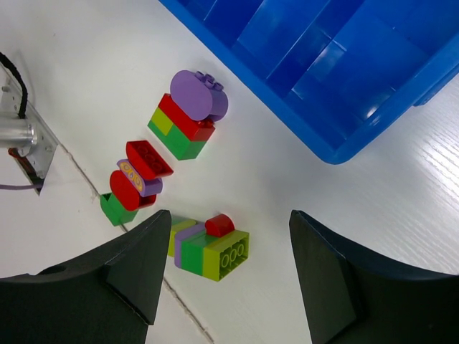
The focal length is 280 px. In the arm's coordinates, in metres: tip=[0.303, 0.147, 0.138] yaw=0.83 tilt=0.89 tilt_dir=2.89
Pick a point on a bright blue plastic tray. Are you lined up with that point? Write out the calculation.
Bright blue plastic tray: at (338, 67)
Where the gripper would land if lowered straight down: (308, 184)
Gap right in the picture: about 0.027 m
Gap up in the picture: about 0.106 m
Picture right, in the arm's axes = (cos(yaw), sin(yaw)) = (cos(0.83), sin(0.83)) = (0.675, 0.738)
Picture up, in the arm's axes = (-sin(yaw), cos(yaw)) = (-0.738, 0.675)
Move = gap right * picture right + gap up * picture up = 0.027 * (0.675, 0.738) + 0.106 * (-0.738, 0.675) = (-0.060, 0.091) m
Target = tip + move = (0.303, 0.147) + (-0.060, 0.091) = (0.243, 0.238) m
Distance to move = sqrt((-0.060)^2 + 0.091^2) = 0.109 m
Lined up (within 0.02 m)? 0.109 >= 0.02, so no
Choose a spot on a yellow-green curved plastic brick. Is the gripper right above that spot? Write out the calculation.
Yellow-green curved plastic brick: at (226, 252)
Where the gripper would land if lowered straight down: (308, 184)
Gap right in the picture: about -0.071 m
Gap up in the picture: about -0.070 m
Picture right, in the arm's axes = (cos(yaw), sin(yaw)) = (cos(0.83), sin(0.83)) = (0.675, 0.738)
Picture up, in the arm's axes = (-sin(yaw), cos(yaw)) = (-0.738, 0.675)
Move = gap right * picture right + gap up * picture up = -0.071 * (0.675, 0.738) + (-0.070) * (-0.738, 0.675) = (0.004, -0.100) m
Target = tip + move = (0.303, 0.147) + (0.004, -0.100) = (0.307, 0.047) m
Distance to move = sqrt(0.004^2 + (-0.100)^2) = 0.100 m
Lined up (within 0.02 m)? 0.100 >= 0.02, so no
